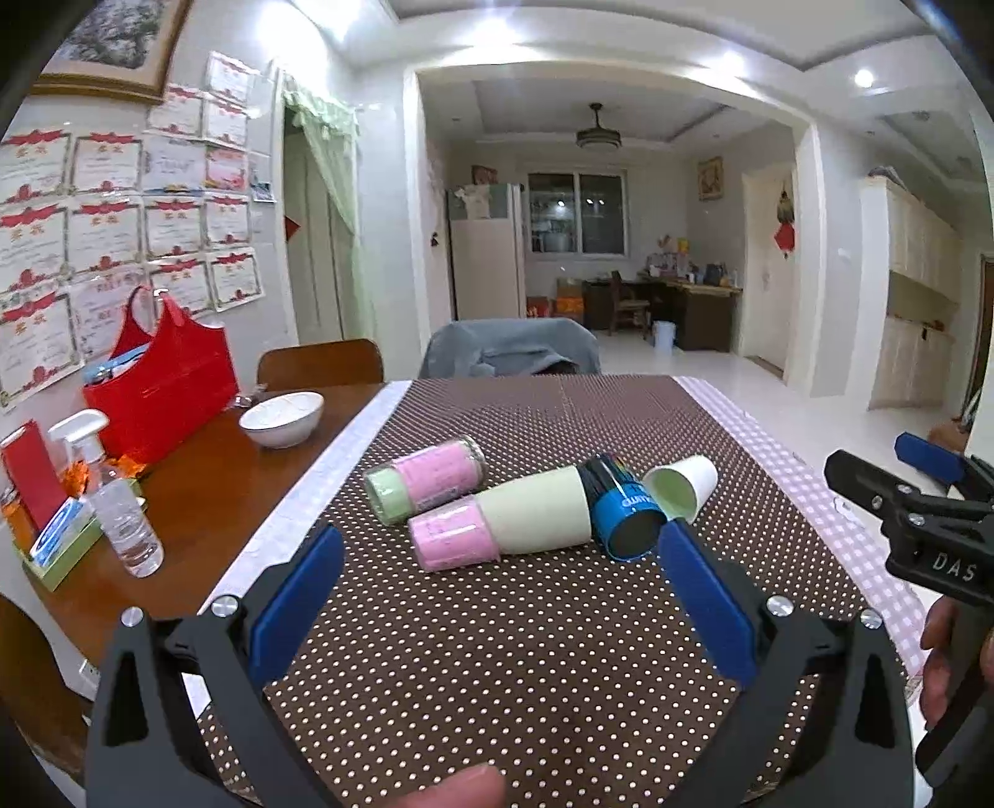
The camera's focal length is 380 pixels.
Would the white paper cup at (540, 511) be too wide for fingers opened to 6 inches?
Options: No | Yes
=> No
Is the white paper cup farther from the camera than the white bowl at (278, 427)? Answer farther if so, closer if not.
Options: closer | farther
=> closer
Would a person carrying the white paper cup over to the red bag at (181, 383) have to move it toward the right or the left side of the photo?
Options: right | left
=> left
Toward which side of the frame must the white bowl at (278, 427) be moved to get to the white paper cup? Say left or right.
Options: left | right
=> right
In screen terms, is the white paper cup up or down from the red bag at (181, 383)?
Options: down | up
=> down
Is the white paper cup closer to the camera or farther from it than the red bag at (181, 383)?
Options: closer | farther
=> closer
